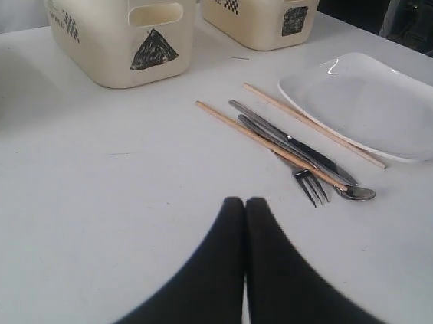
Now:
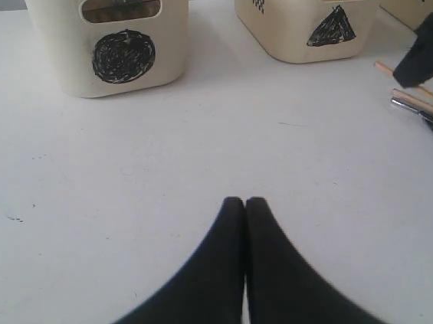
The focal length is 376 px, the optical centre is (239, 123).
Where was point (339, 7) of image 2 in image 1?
[153, 30]
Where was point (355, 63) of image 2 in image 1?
[185, 79]
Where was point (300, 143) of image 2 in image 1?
[132, 170]
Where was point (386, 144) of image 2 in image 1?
[214, 153]
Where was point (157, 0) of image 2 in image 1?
out of view
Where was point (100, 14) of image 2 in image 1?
out of view
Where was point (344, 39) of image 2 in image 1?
[168, 59]
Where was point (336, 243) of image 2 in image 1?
[167, 262]
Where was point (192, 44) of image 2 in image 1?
[8, 81]
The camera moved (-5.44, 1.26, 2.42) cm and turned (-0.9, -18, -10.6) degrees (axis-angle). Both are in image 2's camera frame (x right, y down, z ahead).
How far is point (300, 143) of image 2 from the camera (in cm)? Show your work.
In image 1: (132, 170)
Lens distortion: small
With the camera's turn undone = (132, 170) rotated by (0.9, 18, 10.6) degrees = (246, 153)
Parallax in x = 246 − 300 = -54 px
Pixels from centre = 246 − 239 = 7 px
Depth = (focal length × move right − pixels from centre × move ahead) ÷ parallax = (376 × (-5.44) − 7 × 2.42) ÷ (-54) = (-2045.44 − 16.94) ÷ (-54) = -2062.38 ÷ (-54) = 38.2 cm
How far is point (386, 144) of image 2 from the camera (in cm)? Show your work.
In image 1: (214, 153)
Lens distortion: small
With the camera's turn undone = (214, 153) rotated by (0.9, 18, 10.6) degrees = (329, 154)
Parallax in x = 329 − 386 = -57 px
Pixels from centre = 329 − 239 = 90 px
Depth = (focal length × move right − pixels from centre × move ahead) ÷ parallax = (376 × (-5.44) − 90 × 2.42) ÷ (-57) = (-2045.44 − 217.8) ÷ (-57) = -2263.24 ÷ (-57) = 39.7 cm
